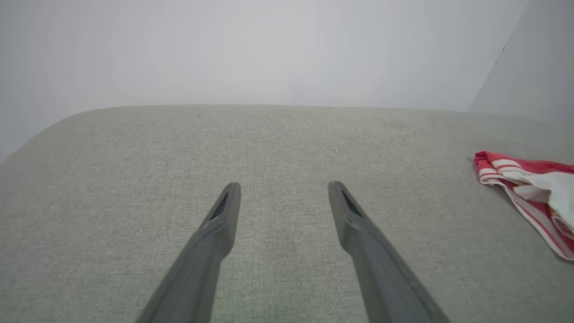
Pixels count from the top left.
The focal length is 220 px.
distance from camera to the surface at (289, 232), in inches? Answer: 7.5 inches
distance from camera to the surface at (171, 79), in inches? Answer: 20.5 inches
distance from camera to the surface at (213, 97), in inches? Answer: 22.0 inches
